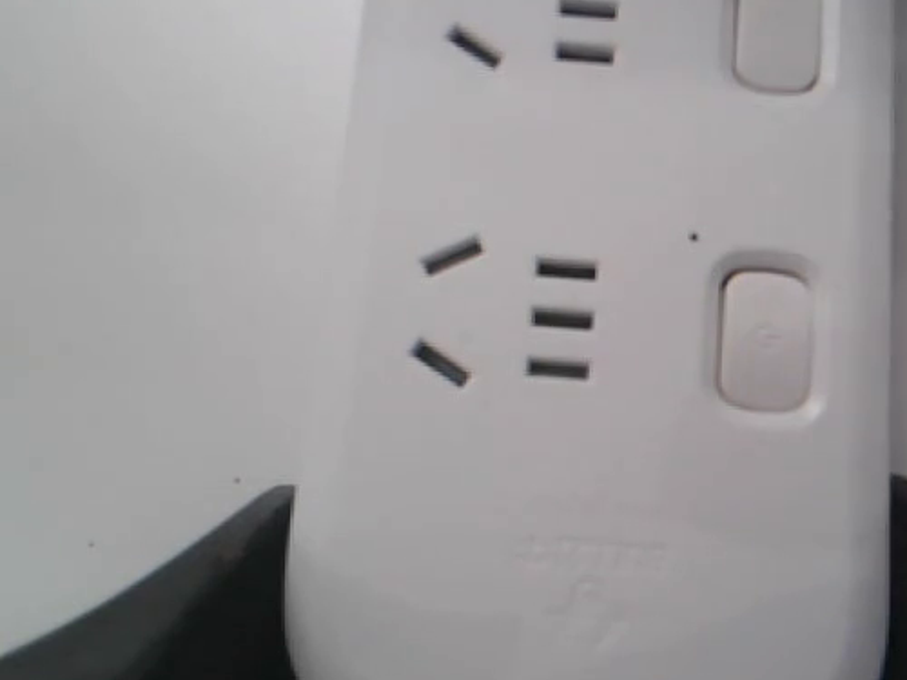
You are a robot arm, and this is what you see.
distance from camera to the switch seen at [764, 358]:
4.3 inches.
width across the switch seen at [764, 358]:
0.4 inches.
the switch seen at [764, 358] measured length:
0.7 inches.
